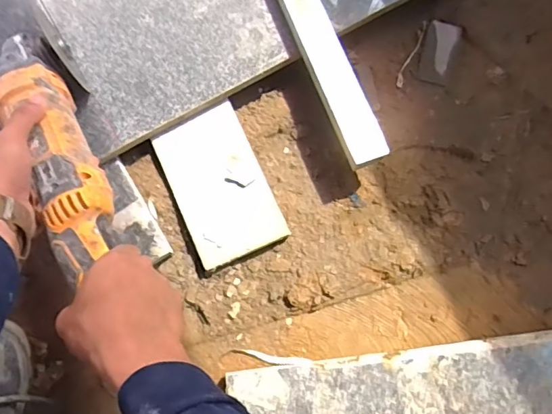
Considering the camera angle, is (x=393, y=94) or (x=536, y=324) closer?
(x=536, y=324)

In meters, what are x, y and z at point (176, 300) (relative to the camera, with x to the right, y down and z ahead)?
(-0.079, 0.075, 0.381)

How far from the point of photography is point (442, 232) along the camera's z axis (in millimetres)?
555

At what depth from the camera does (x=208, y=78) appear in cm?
54.5

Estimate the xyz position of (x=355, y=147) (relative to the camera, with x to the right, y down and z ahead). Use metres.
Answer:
(0.085, -0.063, 0.509)

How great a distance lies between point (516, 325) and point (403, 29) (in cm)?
38.0

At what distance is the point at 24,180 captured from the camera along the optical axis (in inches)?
16.34

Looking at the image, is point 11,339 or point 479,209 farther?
point 479,209

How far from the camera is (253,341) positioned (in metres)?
0.54

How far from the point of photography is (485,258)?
547mm

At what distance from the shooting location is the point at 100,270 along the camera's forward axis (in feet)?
1.22

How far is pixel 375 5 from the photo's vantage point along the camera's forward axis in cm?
56.0

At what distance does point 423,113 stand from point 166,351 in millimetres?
432

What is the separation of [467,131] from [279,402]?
0.39m

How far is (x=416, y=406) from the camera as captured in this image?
0.50 meters

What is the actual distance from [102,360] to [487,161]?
1.573 feet

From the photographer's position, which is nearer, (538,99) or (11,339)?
(11,339)

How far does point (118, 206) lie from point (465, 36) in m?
0.47

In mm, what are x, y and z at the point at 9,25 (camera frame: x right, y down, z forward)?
(-310, -211, 554)

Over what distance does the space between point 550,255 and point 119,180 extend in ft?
1.65

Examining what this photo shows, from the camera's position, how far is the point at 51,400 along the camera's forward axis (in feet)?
1.63
